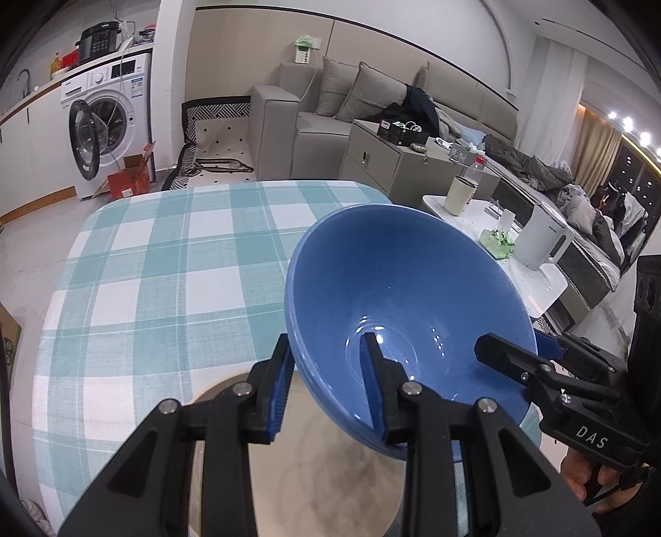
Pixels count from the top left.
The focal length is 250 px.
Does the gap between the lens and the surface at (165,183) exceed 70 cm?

yep

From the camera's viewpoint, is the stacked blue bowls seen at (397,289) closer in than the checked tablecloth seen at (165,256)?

yep

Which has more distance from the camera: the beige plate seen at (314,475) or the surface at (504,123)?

The surface at (504,123) is deeper.

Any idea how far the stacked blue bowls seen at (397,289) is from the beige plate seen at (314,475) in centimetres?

Around 18.7 cm, point to point.

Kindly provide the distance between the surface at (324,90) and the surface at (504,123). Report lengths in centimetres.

244.2 cm or so.

